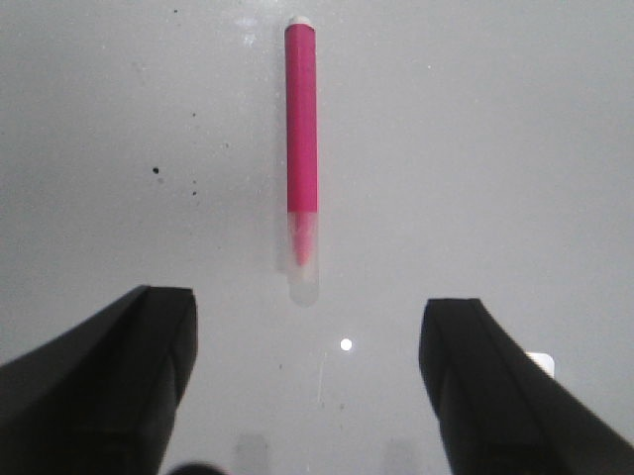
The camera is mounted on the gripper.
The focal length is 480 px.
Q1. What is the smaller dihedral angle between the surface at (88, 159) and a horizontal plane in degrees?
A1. 0

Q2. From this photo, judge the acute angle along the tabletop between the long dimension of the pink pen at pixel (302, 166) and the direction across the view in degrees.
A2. 89

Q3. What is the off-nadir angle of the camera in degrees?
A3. 2

